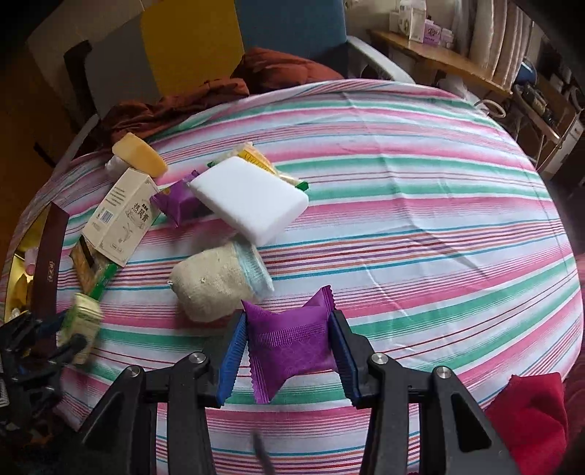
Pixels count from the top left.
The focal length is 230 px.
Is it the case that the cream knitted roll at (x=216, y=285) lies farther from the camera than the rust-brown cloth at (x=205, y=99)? No
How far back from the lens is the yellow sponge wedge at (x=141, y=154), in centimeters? Around 21.7 centimeters
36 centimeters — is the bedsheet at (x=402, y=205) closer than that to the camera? Yes
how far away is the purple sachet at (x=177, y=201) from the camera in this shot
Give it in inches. Around 8.0 inches
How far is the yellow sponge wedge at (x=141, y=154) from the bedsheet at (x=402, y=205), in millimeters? Around 311 millimeters
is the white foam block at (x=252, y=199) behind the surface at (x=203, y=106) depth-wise No
